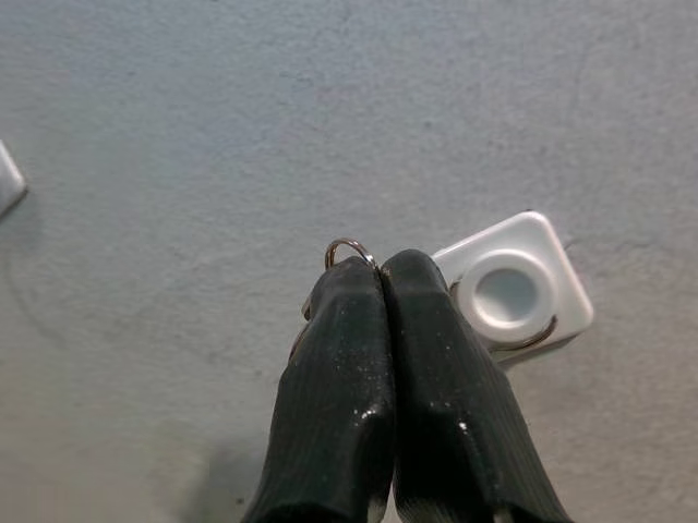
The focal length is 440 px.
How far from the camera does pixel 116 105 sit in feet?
0.585

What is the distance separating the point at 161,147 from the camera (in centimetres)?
17.5

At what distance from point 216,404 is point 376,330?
0.151m

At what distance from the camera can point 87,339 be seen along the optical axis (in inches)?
8.30

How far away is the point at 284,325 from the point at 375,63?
0.332 feet

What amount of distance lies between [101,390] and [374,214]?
0.538 feet

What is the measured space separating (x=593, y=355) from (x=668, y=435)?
32 millimetres

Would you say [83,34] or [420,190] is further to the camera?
[83,34]

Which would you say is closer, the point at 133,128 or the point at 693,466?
the point at 693,466

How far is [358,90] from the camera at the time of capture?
145 millimetres

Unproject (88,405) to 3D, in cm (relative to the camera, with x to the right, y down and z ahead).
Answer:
(-12.9, 7.4, 21.8)

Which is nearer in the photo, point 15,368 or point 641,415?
point 641,415

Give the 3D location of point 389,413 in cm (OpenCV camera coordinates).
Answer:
(0.5, 2.0, 5.7)

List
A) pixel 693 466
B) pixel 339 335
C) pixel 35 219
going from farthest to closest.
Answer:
1. pixel 35 219
2. pixel 693 466
3. pixel 339 335

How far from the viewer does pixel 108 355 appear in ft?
0.684

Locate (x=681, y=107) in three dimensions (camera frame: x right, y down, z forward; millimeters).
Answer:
(89, -40, 117)

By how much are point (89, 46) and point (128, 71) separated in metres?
0.021

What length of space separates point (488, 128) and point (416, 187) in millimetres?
29

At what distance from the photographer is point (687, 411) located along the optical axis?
13.1cm

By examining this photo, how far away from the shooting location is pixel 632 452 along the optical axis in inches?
5.47

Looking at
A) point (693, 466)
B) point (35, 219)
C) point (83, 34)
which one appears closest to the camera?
point (693, 466)

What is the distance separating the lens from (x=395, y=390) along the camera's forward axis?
0.201ft

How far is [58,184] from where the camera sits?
7.77 inches
